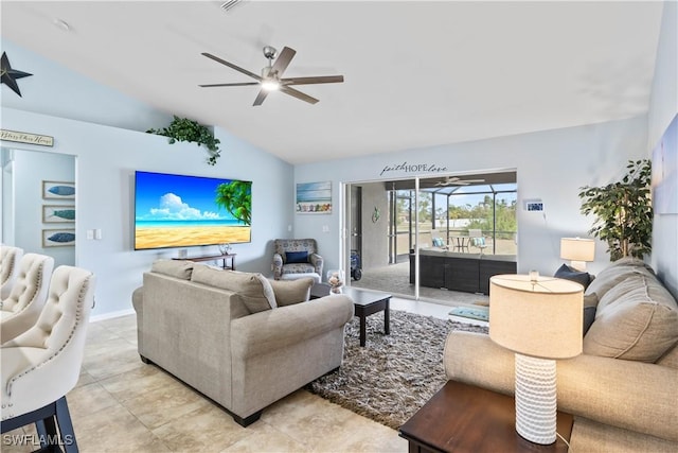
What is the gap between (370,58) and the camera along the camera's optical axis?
3416 mm

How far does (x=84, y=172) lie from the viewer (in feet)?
14.2

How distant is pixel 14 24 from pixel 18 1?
0.58 metres

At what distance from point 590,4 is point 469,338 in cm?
259

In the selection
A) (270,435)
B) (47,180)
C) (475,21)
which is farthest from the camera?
(47,180)

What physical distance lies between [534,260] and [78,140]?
6164 mm

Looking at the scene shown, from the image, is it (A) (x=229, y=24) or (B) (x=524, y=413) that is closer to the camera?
(B) (x=524, y=413)

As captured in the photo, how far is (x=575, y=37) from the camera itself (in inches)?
108

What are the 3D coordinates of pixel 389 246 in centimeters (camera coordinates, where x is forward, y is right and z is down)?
(762, 115, 46)

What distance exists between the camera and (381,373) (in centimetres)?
277

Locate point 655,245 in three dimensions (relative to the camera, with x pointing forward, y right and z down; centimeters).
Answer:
(289, 273, 16)

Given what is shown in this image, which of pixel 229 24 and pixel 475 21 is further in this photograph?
pixel 229 24

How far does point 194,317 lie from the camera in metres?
2.34

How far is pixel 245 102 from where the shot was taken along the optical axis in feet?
15.7

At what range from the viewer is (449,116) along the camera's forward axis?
170 inches

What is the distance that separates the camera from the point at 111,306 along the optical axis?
4.59 metres

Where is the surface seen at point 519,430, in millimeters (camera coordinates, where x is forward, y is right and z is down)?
(1169, 631, 711)

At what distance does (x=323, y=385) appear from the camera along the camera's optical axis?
8.48ft

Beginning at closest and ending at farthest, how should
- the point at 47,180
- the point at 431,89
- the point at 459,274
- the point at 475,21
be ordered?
the point at 475,21 → the point at 431,89 → the point at 47,180 → the point at 459,274

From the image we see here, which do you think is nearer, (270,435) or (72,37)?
(270,435)

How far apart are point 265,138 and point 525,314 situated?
5.60 metres

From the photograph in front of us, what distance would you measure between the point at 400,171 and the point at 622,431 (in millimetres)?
4708

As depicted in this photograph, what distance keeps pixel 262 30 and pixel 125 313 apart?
13.5 feet
